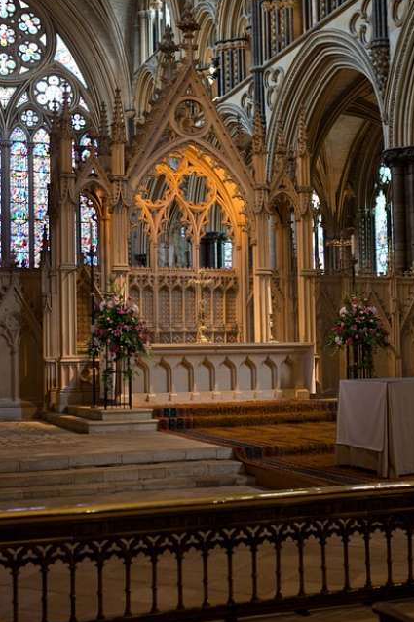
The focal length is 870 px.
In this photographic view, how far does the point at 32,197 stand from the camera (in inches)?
992

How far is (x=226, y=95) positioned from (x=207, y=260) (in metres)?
4.75

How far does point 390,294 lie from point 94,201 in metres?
5.03

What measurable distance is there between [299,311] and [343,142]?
1312 cm

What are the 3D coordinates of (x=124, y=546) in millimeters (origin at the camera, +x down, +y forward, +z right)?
(969, 3565, -341)

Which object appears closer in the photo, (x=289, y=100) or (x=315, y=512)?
(x=315, y=512)

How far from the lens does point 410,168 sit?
52.3 ft

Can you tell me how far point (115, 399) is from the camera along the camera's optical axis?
1107 centimetres

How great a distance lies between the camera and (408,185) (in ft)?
52.4

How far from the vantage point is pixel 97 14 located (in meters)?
26.1

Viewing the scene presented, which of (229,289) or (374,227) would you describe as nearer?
(229,289)

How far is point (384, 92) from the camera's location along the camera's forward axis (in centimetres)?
1587

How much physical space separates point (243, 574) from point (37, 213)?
21.6m

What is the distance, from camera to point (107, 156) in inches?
474

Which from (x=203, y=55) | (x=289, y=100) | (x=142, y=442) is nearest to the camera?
(x=142, y=442)

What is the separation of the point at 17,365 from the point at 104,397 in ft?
7.65

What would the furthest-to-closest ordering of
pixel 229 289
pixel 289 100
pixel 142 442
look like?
pixel 289 100, pixel 229 289, pixel 142 442

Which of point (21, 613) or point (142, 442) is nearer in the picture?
point (21, 613)

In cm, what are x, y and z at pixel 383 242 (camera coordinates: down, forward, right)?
(-195, 2481, 501)

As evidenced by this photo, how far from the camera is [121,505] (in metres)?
3.66

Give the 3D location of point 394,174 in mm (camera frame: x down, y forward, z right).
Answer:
(-2491, 16024, 3429)

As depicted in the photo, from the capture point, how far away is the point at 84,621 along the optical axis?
11.6ft

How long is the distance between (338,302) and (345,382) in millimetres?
6494
